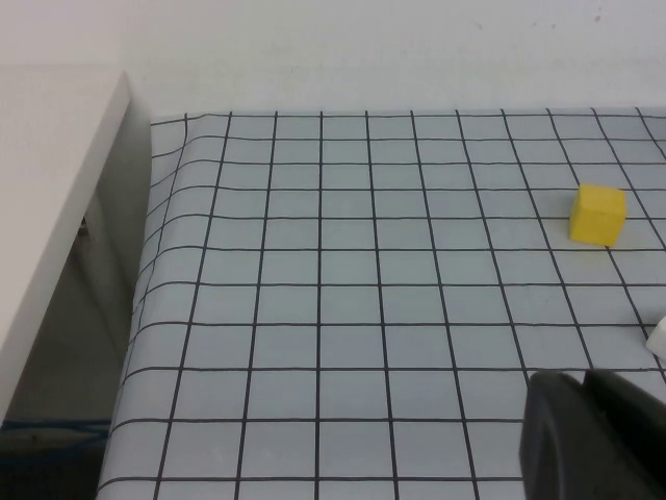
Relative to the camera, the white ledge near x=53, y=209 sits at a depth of 0.503 metres.
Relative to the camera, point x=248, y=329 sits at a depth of 0.483 metres.
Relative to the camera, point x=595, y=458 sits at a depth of 0.083 metres.
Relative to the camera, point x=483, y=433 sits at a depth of 0.423 metres.
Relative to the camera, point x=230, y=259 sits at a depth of 0.538 metres.
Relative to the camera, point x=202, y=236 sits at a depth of 0.557 metres.
